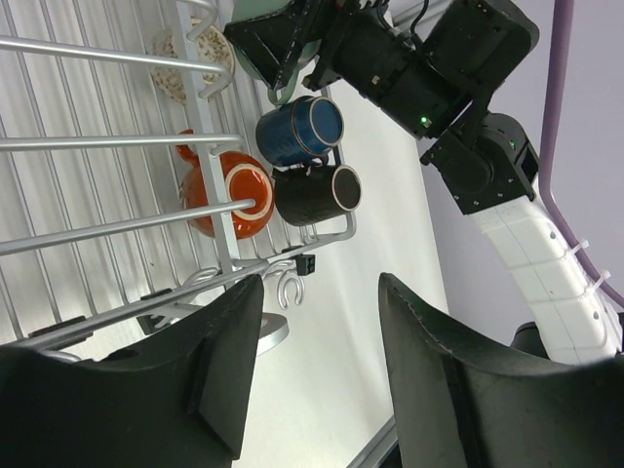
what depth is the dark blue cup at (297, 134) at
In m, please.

0.383 m.

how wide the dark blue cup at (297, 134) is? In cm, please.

6.4 cm.

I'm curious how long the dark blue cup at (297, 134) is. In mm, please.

93 mm.

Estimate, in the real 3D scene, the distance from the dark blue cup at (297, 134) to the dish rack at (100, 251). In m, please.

0.213 m.

